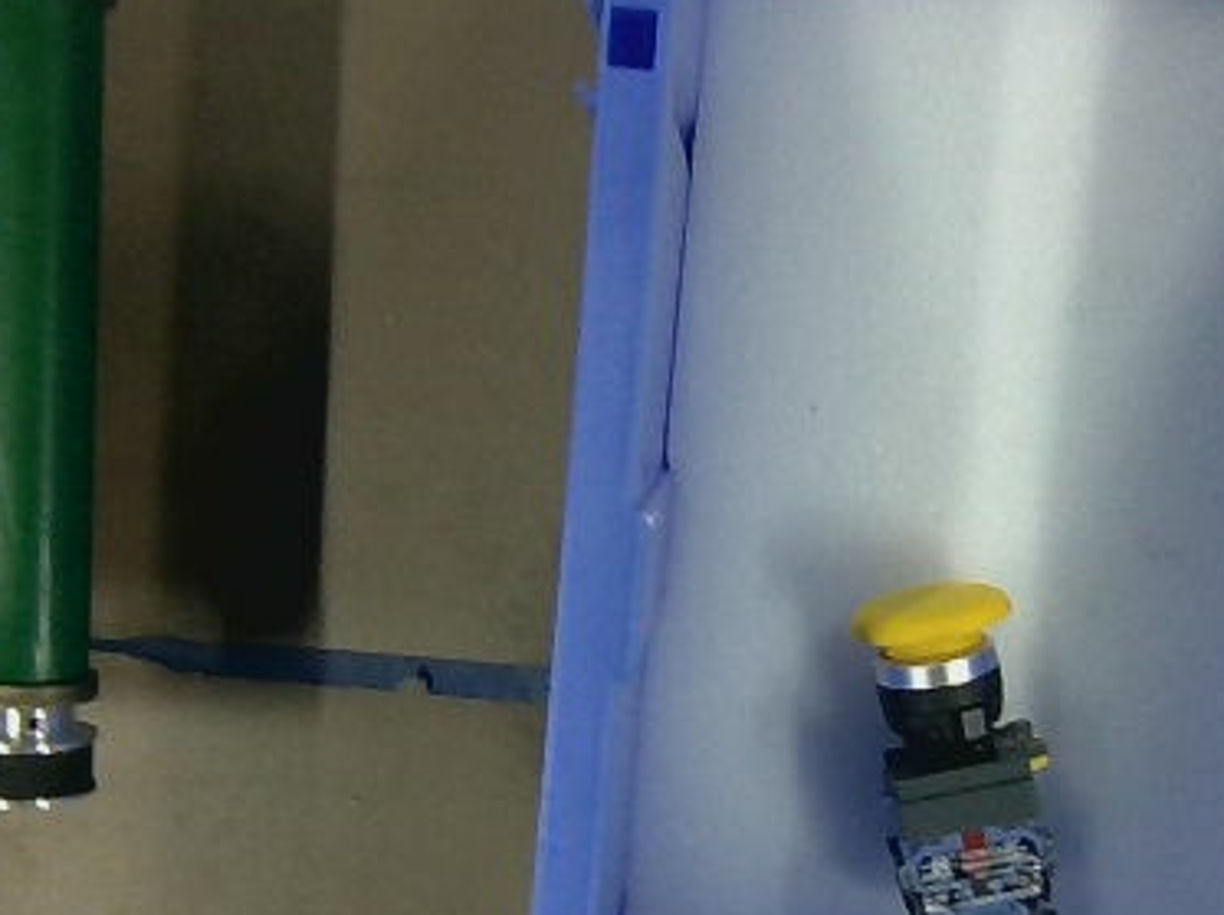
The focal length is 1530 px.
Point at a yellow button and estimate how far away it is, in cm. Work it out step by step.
Location: (936, 621)
Edges: (858, 634), (1007, 612)
Size in pixels = sqrt((1007 - 858)^2 + (634 - 612)^2) = 151 px
Physical size: about 3.5 cm
Depth = focal length * physical size / size in pixels = 1530 * 3.5 / 151 = 35.5 cm
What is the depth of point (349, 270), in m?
0.397
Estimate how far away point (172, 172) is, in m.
0.394
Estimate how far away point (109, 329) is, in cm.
39.7
